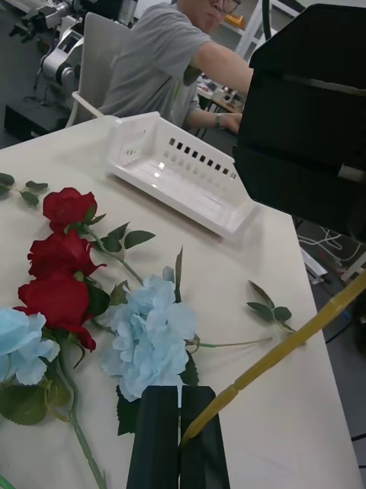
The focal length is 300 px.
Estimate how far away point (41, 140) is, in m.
0.678
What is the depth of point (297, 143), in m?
0.110
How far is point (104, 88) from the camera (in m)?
1.368
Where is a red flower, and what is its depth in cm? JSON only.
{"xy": [61, 209], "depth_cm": 44.5}
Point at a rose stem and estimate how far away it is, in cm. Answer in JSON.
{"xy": [78, 430], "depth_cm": 27.4}
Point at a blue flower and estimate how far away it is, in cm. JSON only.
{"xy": [20, 345], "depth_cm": 24.2}
